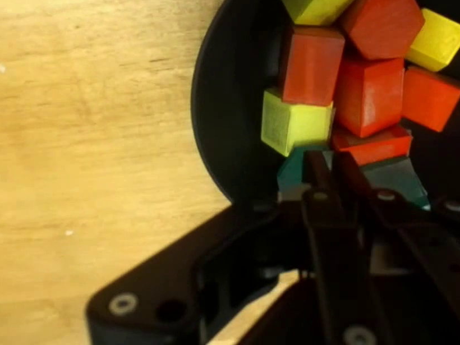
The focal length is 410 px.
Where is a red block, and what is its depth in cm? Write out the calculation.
Pixel: (369, 84)
Edges: (369, 61), (369, 135)
Size in the image = 135 - 61 = 74 px
Actual size: about 4.1 cm
Depth = focal length * actual size / size in the image = 410 * 4.1 / 74 = 22.7 cm
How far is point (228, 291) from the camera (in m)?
0.11
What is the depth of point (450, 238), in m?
0.10
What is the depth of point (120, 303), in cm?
8.3
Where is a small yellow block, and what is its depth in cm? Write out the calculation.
Pixel: (441, 37)
Edges: (424, 67), (447, 18)
Size in the image = sqrt((447 - 424)^2 + (67 - 18)^2) = 54 px
Actual size: about 2.9 cm
Depth = focal length * actual size / size in the image = 410 * 2.9 / 54 = 22.0 cm
